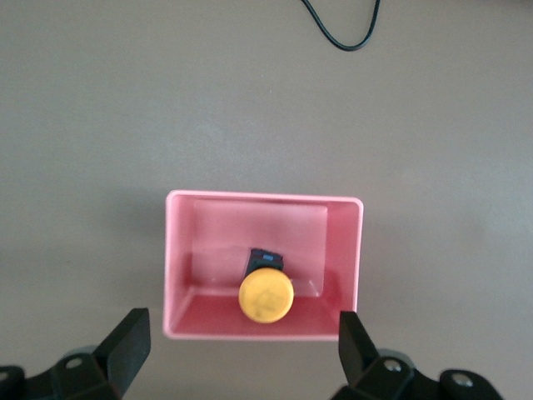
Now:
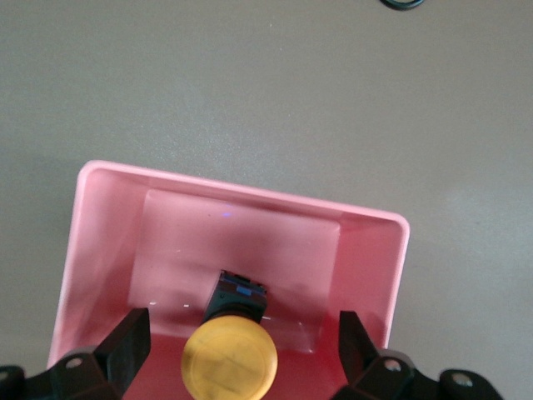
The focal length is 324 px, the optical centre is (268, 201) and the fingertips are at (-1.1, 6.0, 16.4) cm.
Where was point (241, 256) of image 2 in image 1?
[262, 237]
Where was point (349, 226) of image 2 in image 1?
[331, 208]
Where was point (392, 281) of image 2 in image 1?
[357, 242]
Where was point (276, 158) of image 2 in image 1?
[277, 167]
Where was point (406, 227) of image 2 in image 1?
[361, 205]
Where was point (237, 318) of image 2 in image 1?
[267, 269]
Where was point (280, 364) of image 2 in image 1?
[297, 302]
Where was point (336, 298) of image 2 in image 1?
[329, 257]
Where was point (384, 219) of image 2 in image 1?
[348, 202]
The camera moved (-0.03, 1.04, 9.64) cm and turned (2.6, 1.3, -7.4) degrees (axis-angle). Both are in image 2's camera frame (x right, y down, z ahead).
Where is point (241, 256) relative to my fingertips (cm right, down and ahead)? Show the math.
Same point in image 1: (262, 237)
Lens distortion: small
With the camera's turn undone = (262, 237) rotated by (-2.6, -1.3, 7.4) degrees = (249, 250)
Shift in x = 249 - 241 = 8 px, too small to triangulate
Depth ≈ 20.7 cm
Right of the camera = (x - centre x) · depth / focal length = (241 - 268) · 20.7 / 324 = -1.7 cm
Down from the camera = (y - centre y) · depth / focal length = (256 - 201) · 20.7 / 324 = 3.5 cm
From the fingertips = (right, down, depth) - fingertips = (-1.7, 3.5, 20.7) - (-1.1, 6.0, 16.4) = (-0.6, -2.5, 4.3) cm
Would closing now pinch that exact spot? no
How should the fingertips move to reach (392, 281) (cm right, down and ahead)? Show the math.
Same point in image 1: (357, 242)
Lens distortion: small
With the camera's turn undone = (357, 242) rotated by (-2.6, -1.3, 7.4) degrees = (343, 267)
Shift in x = 343 - 392 = -49 px
Pixels from centre = 343 - 268 = 75 px
Depth = (focal length · move right - pixels from centre · move ahead) / shift = (324 · (-0.03) - 75 · 9.64) / (-49) = (-9.72 - 723) / (-49) = -732.72 / (-49) = 15.0 cm
Right of the camera = (x - centre x) · depth / focal length = (392 - 268) · 15.0 / 324 = 5.7 cm
Down from the camera = (y - centre y) · depth / focal length = (281 - 201) · 15.0 / 324 = 3.7 cm
From the fingertips = (right, down, depth) - fingertips = (5.7, 3.7, 15.0) - (-1.1, 6.0, 16.4) = (6.8, -2.3, -1.4) cm
Would closing now pinch that exact spot? no
